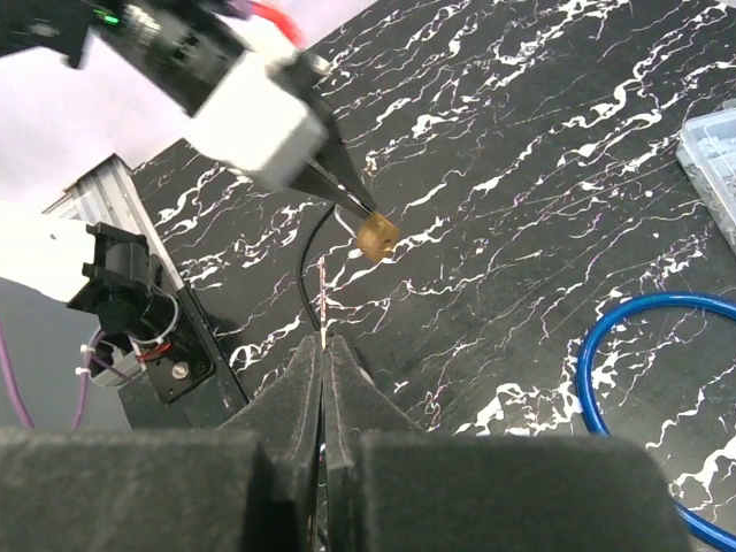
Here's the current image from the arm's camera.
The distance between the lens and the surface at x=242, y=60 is 0.29 m.
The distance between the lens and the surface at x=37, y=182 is 0.69 m.
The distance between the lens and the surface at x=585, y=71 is 0.61 m.
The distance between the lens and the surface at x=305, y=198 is 0.61 m.
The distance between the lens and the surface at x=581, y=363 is 0.44 m.
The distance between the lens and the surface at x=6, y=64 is 0.57 m.
